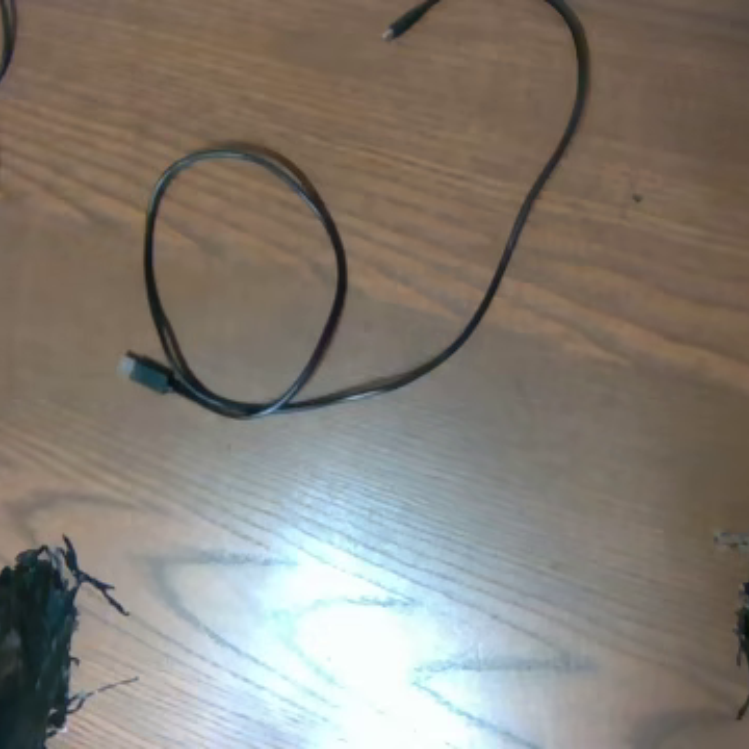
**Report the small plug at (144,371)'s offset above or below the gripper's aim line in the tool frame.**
down by 12.0 cm

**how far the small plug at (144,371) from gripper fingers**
40.4 cm

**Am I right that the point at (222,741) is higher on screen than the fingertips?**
no

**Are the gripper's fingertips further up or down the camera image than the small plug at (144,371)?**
down

